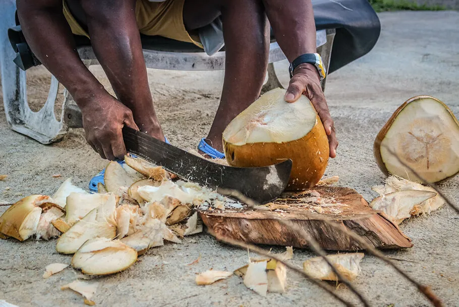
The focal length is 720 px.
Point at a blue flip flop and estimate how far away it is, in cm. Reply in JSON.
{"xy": [102, 171], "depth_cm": 149.4}
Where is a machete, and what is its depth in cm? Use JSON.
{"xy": [210, 170], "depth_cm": 130.0}
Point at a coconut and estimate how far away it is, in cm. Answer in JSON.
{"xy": [279, 138], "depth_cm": 126.8}
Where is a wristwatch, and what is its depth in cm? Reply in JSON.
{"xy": [310, 60], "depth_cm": 140.8}
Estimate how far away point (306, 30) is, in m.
1.463
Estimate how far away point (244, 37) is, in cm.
154.3
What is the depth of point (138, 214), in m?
1.257
